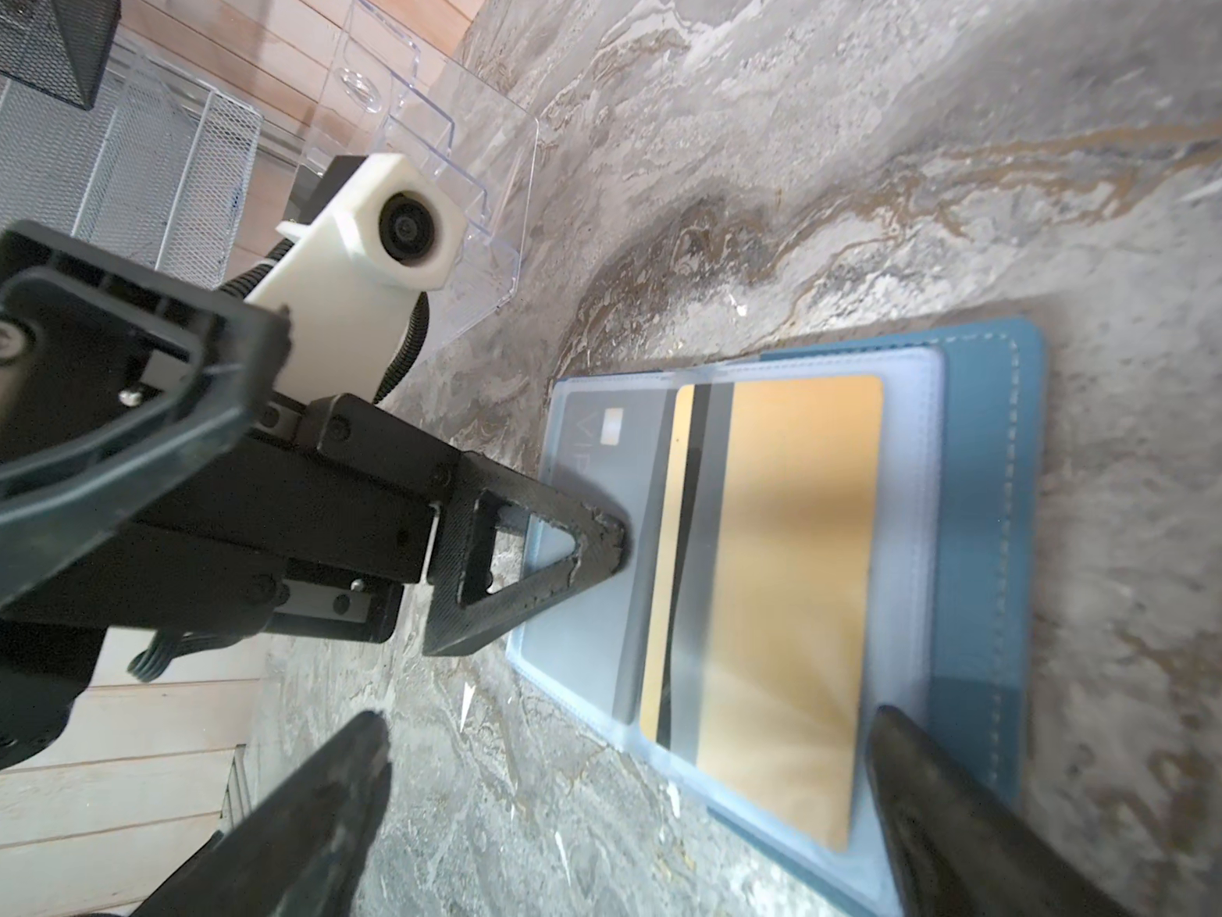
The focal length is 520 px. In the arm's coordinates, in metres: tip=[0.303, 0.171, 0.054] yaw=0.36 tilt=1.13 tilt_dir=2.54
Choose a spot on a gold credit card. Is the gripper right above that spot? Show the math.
Gold credit card: at (773, 453)
Going straight down, the gripper lands at: (732, 721)
Gap right in the image ≈ 0.018 m
Gap up in the image ≈ 0.052 m
Image right, in the arm's axes = (cos(yaw), sin(yaw)) = (cos(0.36), sin(0.36)) = (0.936, 0.352)
Image up, in the arm's axes = (-sin(yaw), cos(yaw)) = (-0.352, 0.936)
Move = gap right × image right + gap up × image up = 0.018 × (0.936, 0.352) + 0.052 × (-0.352, 0.936) = (-0.001, 0.055) m
Target = tip + move = (0.303, 0.171) + (-0.001, 0.055) = (0.302, 0.226) m
Distance to move = √((-0.001)² + 0.055²) = 0.055 m
Lined up (within 0.02 m)? 0.055 ≥ 0.02, so no
